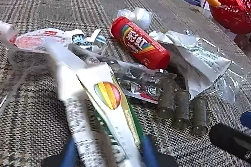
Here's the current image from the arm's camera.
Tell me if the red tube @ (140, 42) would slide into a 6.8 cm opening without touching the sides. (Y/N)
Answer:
Y
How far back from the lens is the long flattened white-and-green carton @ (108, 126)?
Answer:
About 11.1 cm
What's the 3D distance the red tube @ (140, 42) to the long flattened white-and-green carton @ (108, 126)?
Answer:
About 13.8 cm
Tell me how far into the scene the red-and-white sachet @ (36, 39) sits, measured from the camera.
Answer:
About 17.9 cm
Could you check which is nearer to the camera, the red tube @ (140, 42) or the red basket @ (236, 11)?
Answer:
The red tube
